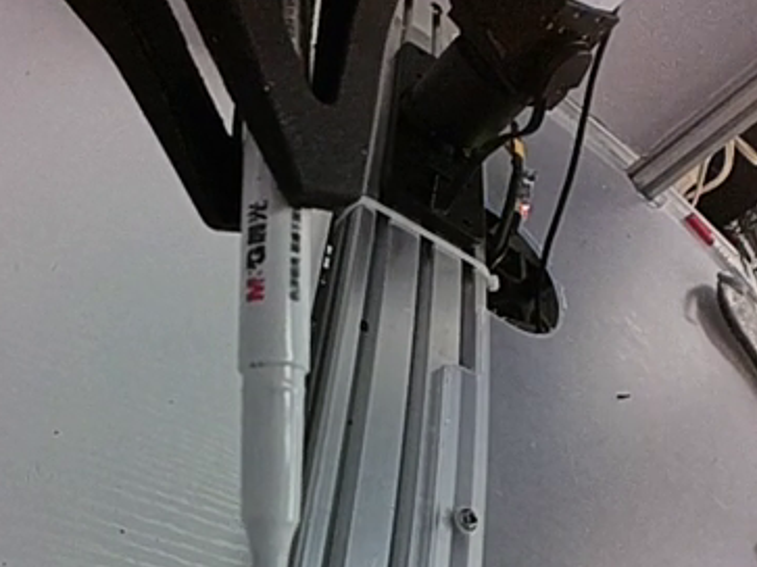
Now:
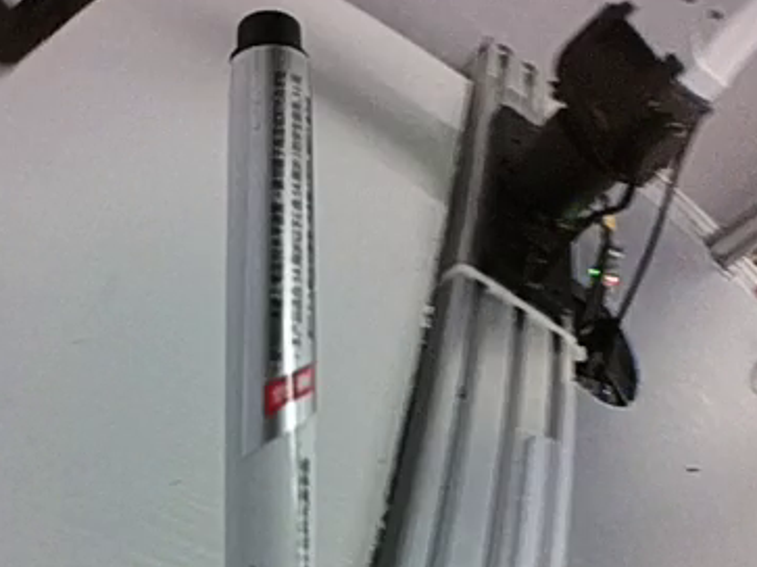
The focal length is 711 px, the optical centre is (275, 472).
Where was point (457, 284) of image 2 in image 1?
[358, 217]
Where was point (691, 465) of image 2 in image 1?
[621, 392]
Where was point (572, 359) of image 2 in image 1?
[485, 288]
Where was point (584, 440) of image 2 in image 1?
[502, 369]
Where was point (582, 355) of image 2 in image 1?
[496, 284]
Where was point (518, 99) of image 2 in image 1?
[421, 36]
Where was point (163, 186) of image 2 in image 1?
[42, 138]
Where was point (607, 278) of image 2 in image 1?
[520, 206]
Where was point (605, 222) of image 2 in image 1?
[514, 148]
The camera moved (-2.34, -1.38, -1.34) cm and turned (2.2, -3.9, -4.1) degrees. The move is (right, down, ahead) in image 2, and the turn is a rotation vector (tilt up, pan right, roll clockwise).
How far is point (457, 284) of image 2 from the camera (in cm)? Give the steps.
Same point in image 1: (358, 217)
Lens distortion: too large to triangulate
Depth by eye ≈ 38.1 cm
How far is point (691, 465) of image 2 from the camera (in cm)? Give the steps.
Same point in image 1: (621, 392)
Lens distortion: too large to triangulate
Depth by eye ≈ 42.7 cm
